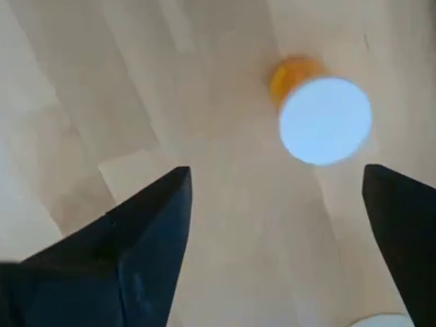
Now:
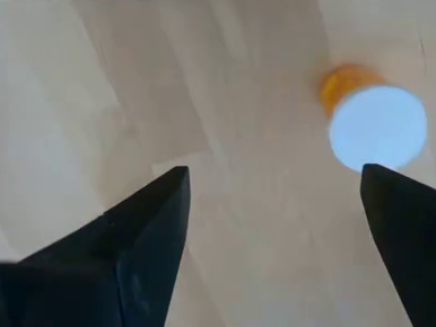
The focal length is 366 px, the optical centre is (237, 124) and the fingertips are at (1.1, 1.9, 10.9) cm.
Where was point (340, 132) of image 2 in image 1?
[289, 124]
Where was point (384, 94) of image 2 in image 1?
[330, 85]
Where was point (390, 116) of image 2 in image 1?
[336, 107]
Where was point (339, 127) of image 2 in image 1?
[288, 120]
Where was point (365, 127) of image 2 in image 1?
[313, 119]
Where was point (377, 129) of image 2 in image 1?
[324, 121]
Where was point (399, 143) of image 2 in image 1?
[347, 133]
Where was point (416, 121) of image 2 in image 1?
[360, 111]
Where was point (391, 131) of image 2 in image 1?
[338, 122]
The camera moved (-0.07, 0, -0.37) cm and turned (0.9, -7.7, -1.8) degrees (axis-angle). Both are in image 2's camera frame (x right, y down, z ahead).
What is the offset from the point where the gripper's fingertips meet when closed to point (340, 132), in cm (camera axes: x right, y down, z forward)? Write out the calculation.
In image 1: (289, 124)
Lens distortion: small
Without the rotation = (289, 124) rotated by (-0.9, 7.7, 1.8) degrees = (340, 132)
Shift in x = 340 − 340 = 0 px, too small to triangulate
Depth by eye ≈ 17.0 cm
Right of the camera = (x − centre x) × depth ÷ focal length = (340 − 237) × 17.0 ÷ 366 = 4.8 cm
Down from the camera = (y − centre y) × depth ÷ focal length = (132 − 124) × 17.0 ÷ 366 = 0.4 cm
Offset = (right, down, depth) − fingertips = (4.8, 0.4, 17.0) − (1.1, 1.9, 10.9) = (3.7, -1.5, 6.1) cm
If I closed now, would that point be between the fingertips? no
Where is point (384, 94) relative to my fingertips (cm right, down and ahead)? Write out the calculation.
In image 1: (330, 85)
Lens distortion: small
Without the rotation = (330, 85) rotated by (-0.9, 7.7, 1.8) degrees = (386, 93)
Shift in x = 386 − 384 = 2 px, too small to triangulate
Depth by eye ≈ 16.5 cm
Right of the camera = (x − centre x) × depth ÷ focal length = (384 − 237) × 16.5 ÷ 366 = 6.6 cm
Down from the camera = (y − centre y) × depth ÷ focal length = (94 − 124) × 16.5 ÷ 366 = -1.4 cm
Offset = (right, down, depth) − fingertips = (6.6, -1.4, 16.5) − (1.1, 1.9, 10.9) = (5.5, -3.3, 5.6) cm
If I closed now, would that point be between the fingertips? no
